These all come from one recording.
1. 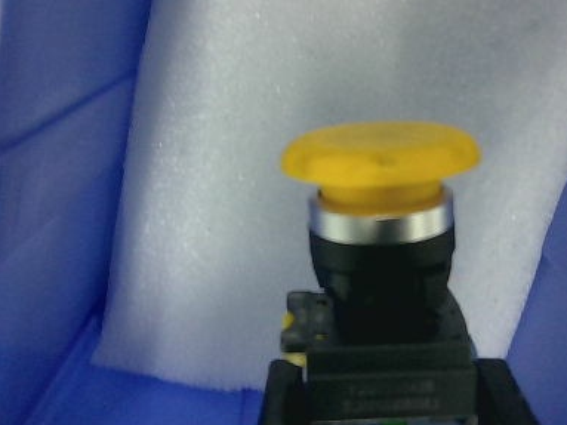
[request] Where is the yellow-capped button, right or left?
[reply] right
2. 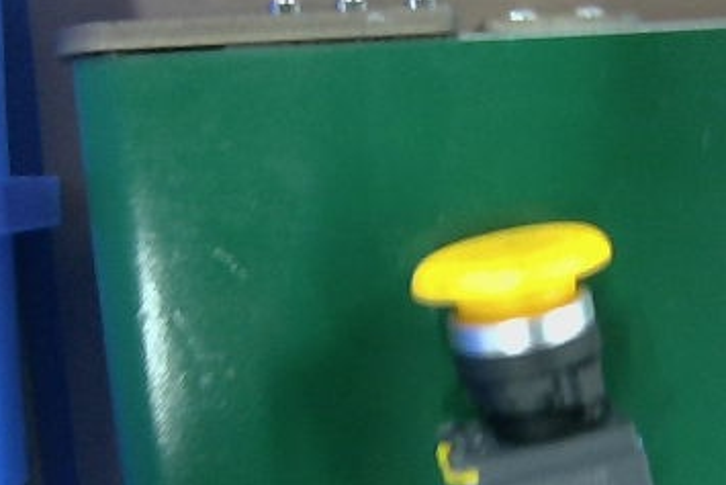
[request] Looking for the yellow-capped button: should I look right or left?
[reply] right
